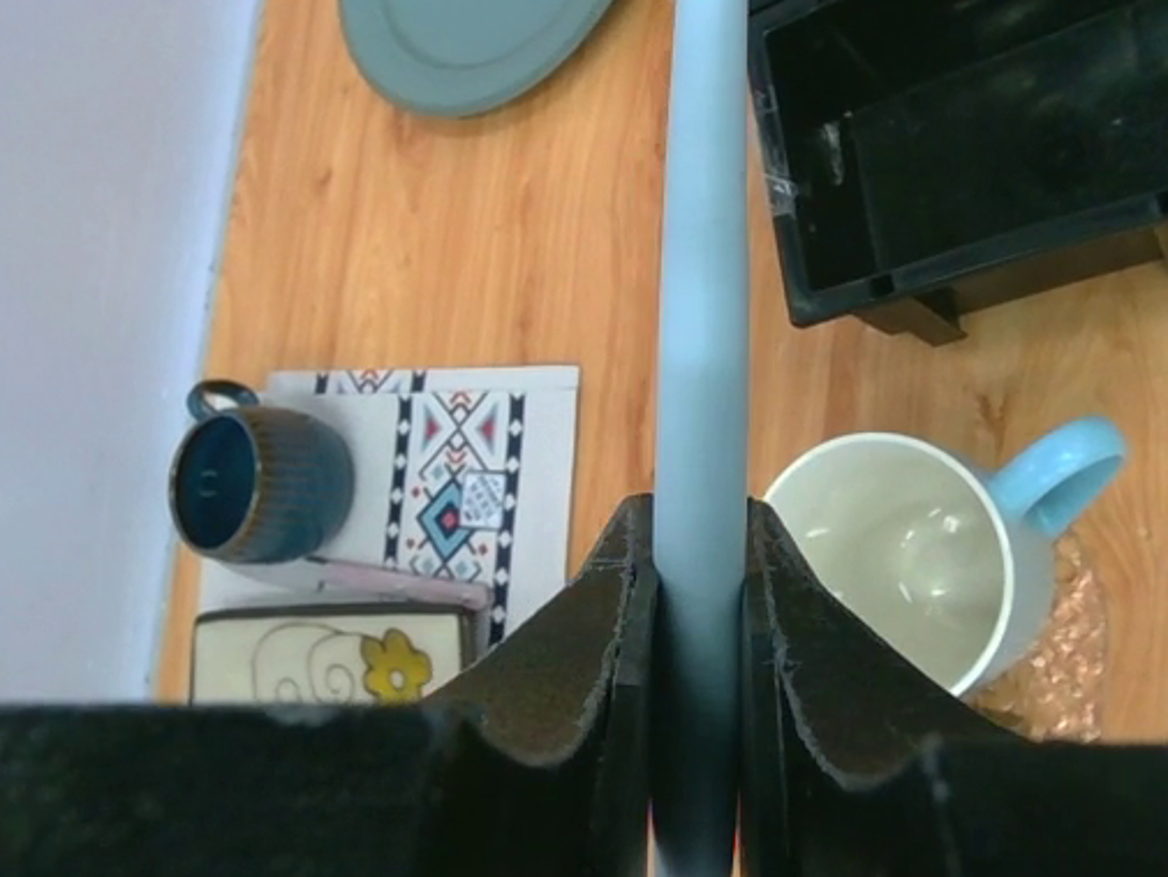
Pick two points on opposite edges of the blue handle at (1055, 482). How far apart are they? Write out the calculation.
Real size ~ 3.8 cm
Endpoints: (1012, 517), (1119, 433)
Size in the image = sqrt((1119 - 1012)**2 + (517 - 433)**2) = 136 px
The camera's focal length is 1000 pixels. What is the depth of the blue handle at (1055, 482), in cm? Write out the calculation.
Distance from the camera = focal length * real size / size in the image = 1000 * 3.8 / 136 = 27.9 cm
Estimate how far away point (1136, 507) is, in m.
0.354
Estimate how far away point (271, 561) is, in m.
0.532
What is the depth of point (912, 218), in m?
0.405
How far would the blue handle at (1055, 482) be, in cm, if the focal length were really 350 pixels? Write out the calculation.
Distance from the camera = focal length * real size / size in the image = 350 * 3.8 / 136 = 9.8 cm
